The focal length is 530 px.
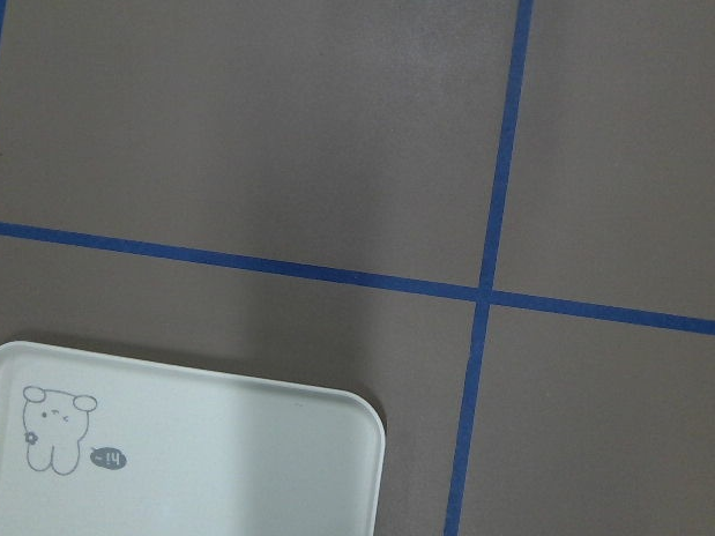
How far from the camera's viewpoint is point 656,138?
14.66 inches

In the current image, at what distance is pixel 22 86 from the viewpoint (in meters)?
0.410

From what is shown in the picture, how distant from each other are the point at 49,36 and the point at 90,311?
215mm

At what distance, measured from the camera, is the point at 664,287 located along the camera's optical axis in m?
0.371

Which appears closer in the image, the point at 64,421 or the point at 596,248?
the point at 596,248

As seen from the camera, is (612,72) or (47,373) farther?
(47,373)

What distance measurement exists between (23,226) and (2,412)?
143 mm

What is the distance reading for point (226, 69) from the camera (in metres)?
0.397

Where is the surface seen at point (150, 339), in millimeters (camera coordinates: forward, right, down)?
(401, -156, 53)

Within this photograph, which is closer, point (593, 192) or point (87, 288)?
point (593, 192)

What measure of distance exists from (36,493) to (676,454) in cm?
46.9

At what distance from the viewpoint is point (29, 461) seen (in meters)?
0.404

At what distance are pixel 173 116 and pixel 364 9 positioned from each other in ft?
0.532

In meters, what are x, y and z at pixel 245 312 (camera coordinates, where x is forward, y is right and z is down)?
(0.395, -0.083, 0.033)

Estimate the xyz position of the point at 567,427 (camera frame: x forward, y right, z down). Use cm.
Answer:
(37.6, 14.8, 11.3)

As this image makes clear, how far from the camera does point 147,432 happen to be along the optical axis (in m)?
0.397

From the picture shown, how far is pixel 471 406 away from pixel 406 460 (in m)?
0.062

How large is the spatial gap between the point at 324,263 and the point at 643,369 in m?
0.237

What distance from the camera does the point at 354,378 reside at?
38.8cm

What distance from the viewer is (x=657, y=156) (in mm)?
372

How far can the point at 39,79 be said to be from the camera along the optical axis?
40.9cm
